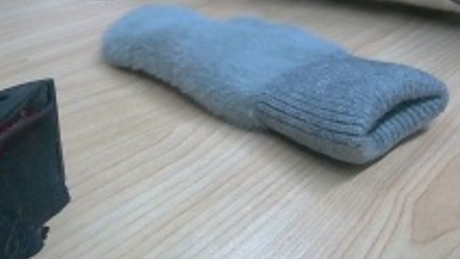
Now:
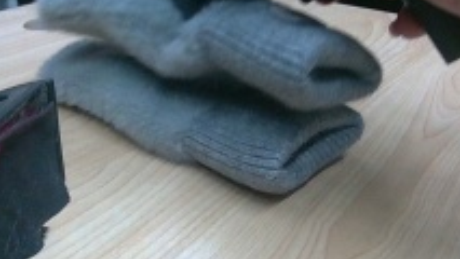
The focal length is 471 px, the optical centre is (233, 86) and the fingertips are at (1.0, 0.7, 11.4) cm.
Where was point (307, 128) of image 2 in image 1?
[392, 95]
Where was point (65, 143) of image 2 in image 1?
[132, 106]
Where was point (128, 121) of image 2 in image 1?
[196, 86]
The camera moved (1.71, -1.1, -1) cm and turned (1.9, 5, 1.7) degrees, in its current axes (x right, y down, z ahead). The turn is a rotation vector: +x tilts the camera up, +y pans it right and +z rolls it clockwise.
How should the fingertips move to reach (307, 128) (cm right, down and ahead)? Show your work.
Same point in image 1: (392, 95)
Lens distortion: small
With the camera's turn undone = (392, 95) rotated by (-1.9, -5, -1.7) degrees = (348, 106)
Parallax in x = 348 - 307 = 41 px
Pixels from centre = 348 - 233 = 115 px
Depth = (focal length * move right - pixels from centre * move ahead) / parallax = (471 * 1.71 - 115 * (-1)) / 41 = (805.41 - (-115)) / 41 = 920.41 / 41 = 22.4 cm
Right of the camera = (x - centre x) * depth / focal length = (307 - 233) * 22.4 / 471 = 3.5 cm
Down from the camera = (y - centre y) * depth / focal length = (128 - 86) * 22.4 / 471 = 2.0 cm
Offset = (right, down, depth) - fingertips = (3.5, 2.0, 22.4) - (1.0, 0.7, 11.4) = (2.5, 1.3, 11.0) cm
Would closing now pinch that exact spot? no
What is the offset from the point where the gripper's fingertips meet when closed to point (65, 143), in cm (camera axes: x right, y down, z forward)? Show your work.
Same point in image 1: (132, 106)
Lens distortion: small
With the camera's turn undone = (132, 106) rotated by (-1.9, -5, -1.7) degrees = (89, 126)
Parallax in x = 89 - 65 = 24 px
Pixels from centre = 89 - 233 = -144 px
Depth = (focal length * move right - pixels from centre * move ahead) / parallax = (471 * 1.71 - (-144) * (-1)) / 24 = (805.41 - 144) / 24 = 661.41 / 24 = 27.6 cm
Right of the camera = (x - centre x) * depth / focal length = (65 - 233) * 27.6 / 471 = -9.8 cm
Down from the camera = (y - centre y) * depth / focal length = (143 - 86) * 27.6 / 471 = 3.3 cm
Offset = (right, down, depth) - fingertips = (-9.8, 3.3, 27.6) - (1.0, 0.7, 11.4) = (-10.8, 2.6, 16.2) cm
Would closing now pinch that exact spot? no
